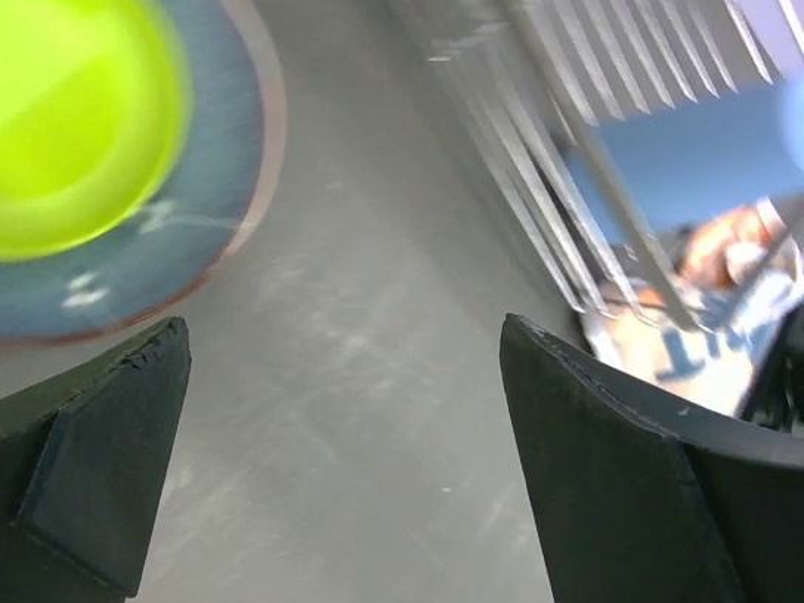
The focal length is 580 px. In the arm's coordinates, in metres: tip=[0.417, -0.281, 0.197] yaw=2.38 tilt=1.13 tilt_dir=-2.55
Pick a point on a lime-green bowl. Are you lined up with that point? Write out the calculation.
Lime-green bowl: pixel (24, 77)
Going straight down, the gripper lands at: (212, 355)
Gap right in the image ≈ -0.097 m
Gap up in the image ≈ 0.119 m
Image right, in the arm's axes = (cos(yaw), sin(yaw)) = (cos(2.38), sin(2.38)) = (-0.724, 0.690)
Image up, in the arm's axes = (-sin(yaw), cos(yaw)) = (-0.690, -0.724)
Move = gap right · image right + gap up · image up = -0.097 · (-0.724, 0.690) + 0.119 · (-0.690, -0.724) = (-0.012, -0.153) m
New position = tip + move = (0.417, -0.281) + (-0.012, -0.153) = (0.405, -0.434) m
Length of the move = √((-0.012)² + (-0.153)²) = 0.153 m
Lined up (within 0.02 m)? 0.153 ≥ 0.02, so no
